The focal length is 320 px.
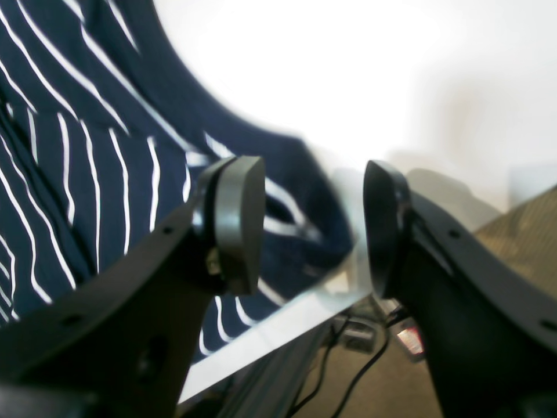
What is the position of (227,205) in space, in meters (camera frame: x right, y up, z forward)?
(-0.014, 0.001, 0.088)

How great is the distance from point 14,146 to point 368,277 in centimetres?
27.2

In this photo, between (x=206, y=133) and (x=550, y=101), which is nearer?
(x=550, y=101)

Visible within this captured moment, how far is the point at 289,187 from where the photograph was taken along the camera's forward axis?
169 millimetres

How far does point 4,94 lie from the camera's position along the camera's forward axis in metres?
0.25

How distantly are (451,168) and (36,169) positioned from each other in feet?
0.92

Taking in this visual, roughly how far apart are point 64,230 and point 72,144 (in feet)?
0.23

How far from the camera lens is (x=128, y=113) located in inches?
7.90

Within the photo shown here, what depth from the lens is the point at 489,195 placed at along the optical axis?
0.13 meters

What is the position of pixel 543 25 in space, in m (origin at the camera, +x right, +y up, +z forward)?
(0.099, 0.068, 0.108)

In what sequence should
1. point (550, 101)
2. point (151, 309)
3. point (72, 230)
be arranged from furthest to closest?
point (72, 230), point (550, 101), point (151, 309)

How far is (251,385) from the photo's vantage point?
42.6 centimetres

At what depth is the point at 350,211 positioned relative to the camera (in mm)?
158

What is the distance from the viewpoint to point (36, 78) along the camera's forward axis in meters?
0.23

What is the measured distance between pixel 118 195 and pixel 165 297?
0.564 feet

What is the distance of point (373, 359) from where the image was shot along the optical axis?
99.4 centimetres

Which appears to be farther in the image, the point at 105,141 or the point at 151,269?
the point at 105,141

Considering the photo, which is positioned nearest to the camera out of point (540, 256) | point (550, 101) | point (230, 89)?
point (550, 101)

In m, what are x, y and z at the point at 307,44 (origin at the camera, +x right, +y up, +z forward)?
(0.014, 0.077, 0.148)

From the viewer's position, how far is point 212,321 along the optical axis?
0.21 meters

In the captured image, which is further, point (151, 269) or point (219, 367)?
point (219, 367)

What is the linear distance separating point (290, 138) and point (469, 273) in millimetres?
117
